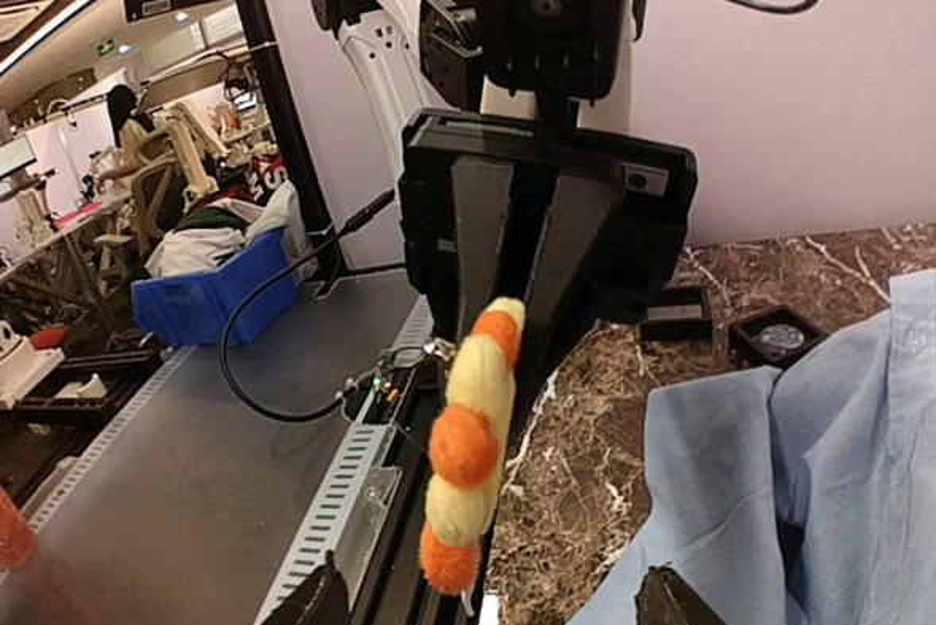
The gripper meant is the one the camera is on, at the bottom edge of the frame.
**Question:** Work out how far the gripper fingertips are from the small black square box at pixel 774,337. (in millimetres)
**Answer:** It's 426mm.

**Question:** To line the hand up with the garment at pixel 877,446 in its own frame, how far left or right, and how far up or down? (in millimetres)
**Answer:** Shift 196mm right and 69mm down.

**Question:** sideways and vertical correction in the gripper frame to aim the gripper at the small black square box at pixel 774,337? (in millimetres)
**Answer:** The gripper should go 246mm right and 116mm down.

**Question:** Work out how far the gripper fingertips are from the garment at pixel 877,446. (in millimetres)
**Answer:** It's 238mm.

